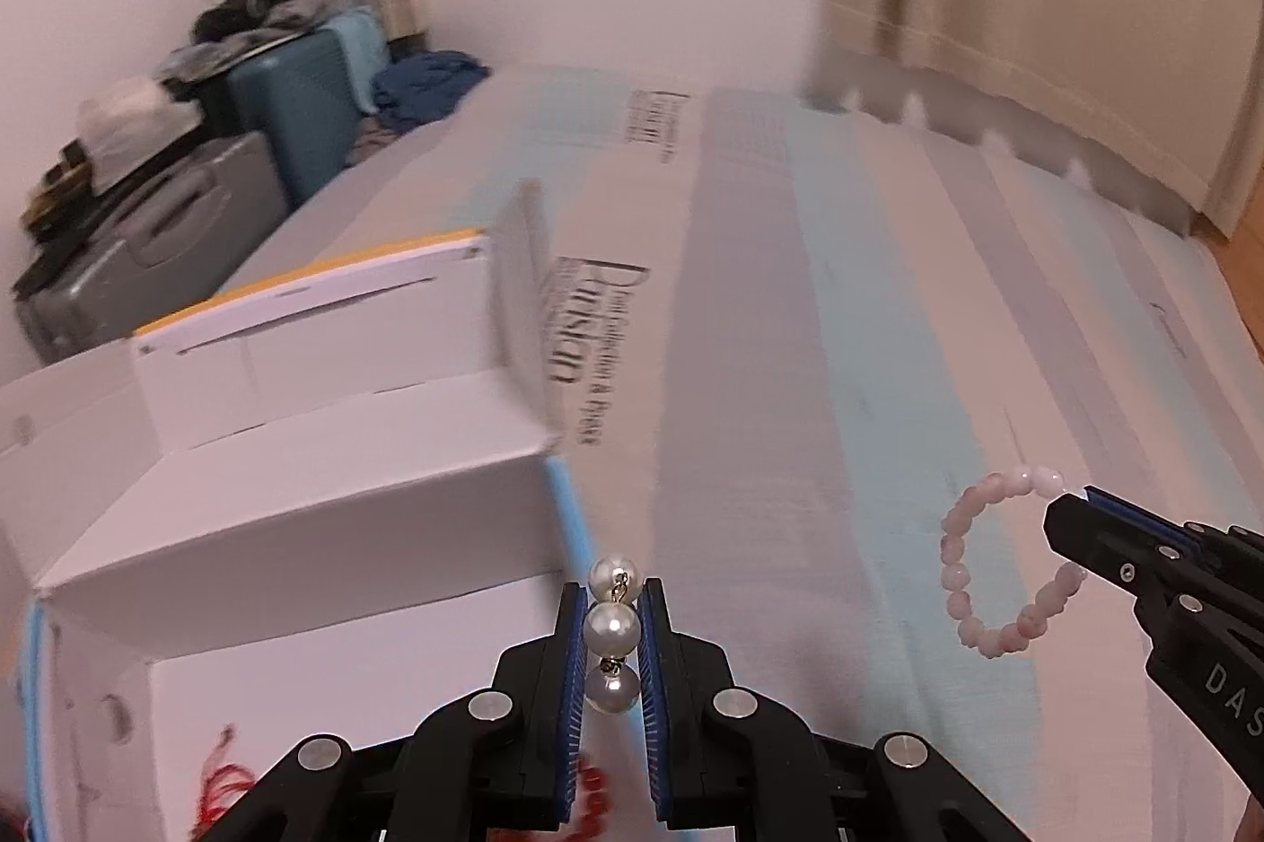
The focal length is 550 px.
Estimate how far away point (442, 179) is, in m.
0.709
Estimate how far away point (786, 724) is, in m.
0.071
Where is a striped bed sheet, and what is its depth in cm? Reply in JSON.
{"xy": [811, 320], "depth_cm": 51.1}
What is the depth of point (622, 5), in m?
0.819
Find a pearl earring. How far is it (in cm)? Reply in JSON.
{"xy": [611, 625], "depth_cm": 10.8}
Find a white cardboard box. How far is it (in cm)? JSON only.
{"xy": [277, 515], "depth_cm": 22.4}
